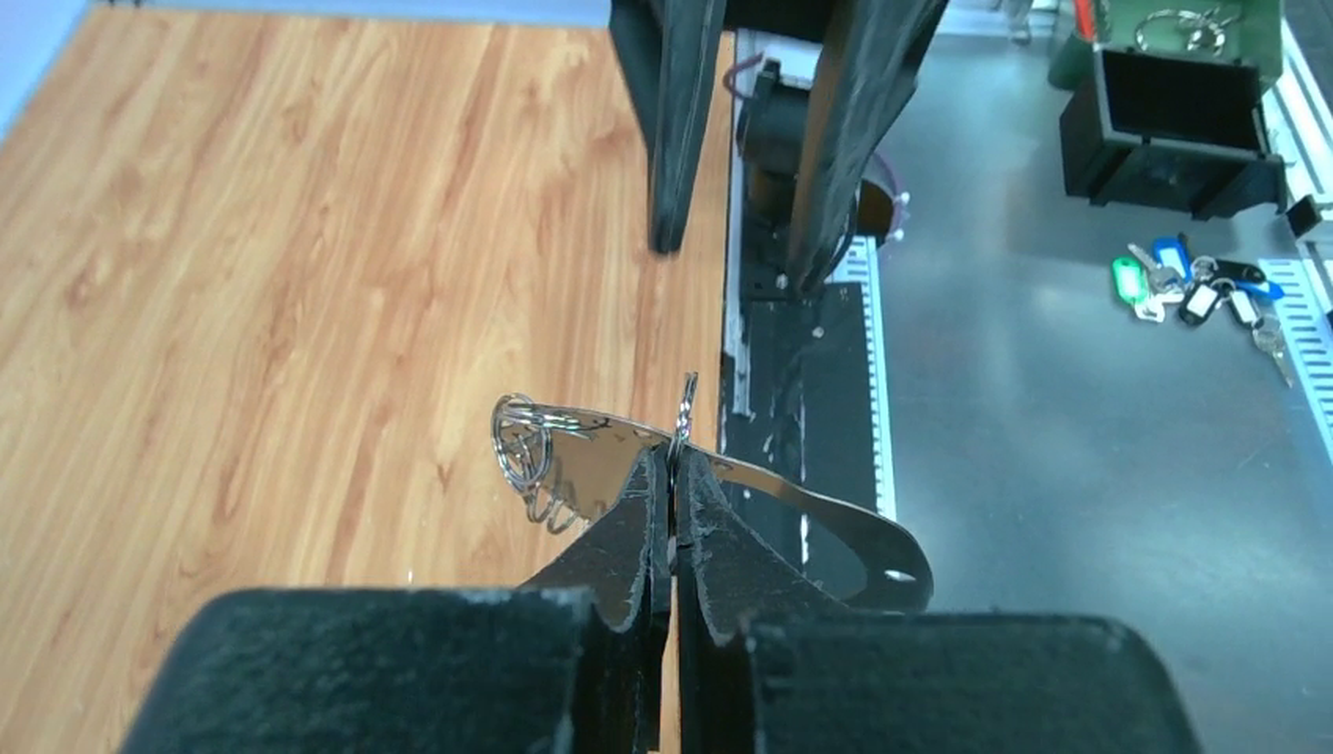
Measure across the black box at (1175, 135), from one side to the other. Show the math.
Actual size ≈ 13.5 cm
Edges: (1167, 207), (1184, 59)
Apparent size = sqrt((1184 - 1167)^2 + (207 - 59)^2) = 149 px
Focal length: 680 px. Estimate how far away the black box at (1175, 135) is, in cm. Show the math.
Depth = focal length * actual size / apparent size = 680 * 13.5 / 149 = 61.6 cm
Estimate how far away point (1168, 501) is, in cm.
50.0
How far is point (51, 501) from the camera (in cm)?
49.9
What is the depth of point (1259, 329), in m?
0.56
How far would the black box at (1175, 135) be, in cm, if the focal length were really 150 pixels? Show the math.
Depth = focal length * actual size / apparent size = 150 * 13.5 / 149 = 13.6 cm
